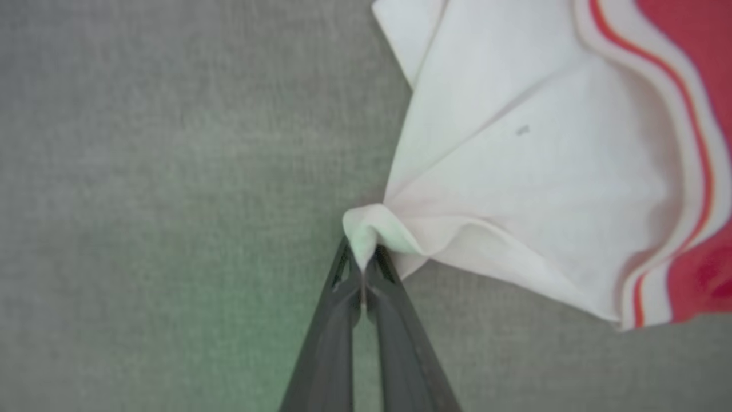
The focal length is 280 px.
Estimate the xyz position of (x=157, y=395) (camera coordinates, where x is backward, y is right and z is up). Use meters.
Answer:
(-0.109, -0.083, -0.079)

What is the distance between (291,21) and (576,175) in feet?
0.334

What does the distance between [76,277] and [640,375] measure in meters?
0.212

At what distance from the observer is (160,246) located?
0.318ft

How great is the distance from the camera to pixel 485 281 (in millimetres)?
96

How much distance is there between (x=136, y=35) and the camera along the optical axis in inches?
3.44

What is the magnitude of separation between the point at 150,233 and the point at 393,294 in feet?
0.283

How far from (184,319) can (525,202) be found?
12.8 centimetres

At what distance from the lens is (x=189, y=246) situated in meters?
0.096

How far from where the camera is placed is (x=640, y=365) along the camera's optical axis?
0.307 feet

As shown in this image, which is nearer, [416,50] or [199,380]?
[416,50]

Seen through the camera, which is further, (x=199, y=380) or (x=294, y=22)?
(x=199, y=380)

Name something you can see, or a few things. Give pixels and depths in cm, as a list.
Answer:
- sleeves (544, 189): 9.2 cm

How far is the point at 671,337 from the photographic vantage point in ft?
0.298

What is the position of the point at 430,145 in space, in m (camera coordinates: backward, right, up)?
(-0.090, 0.021, 0.017)

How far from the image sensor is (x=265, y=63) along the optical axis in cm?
8.5

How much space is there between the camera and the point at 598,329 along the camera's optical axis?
9.4 cm
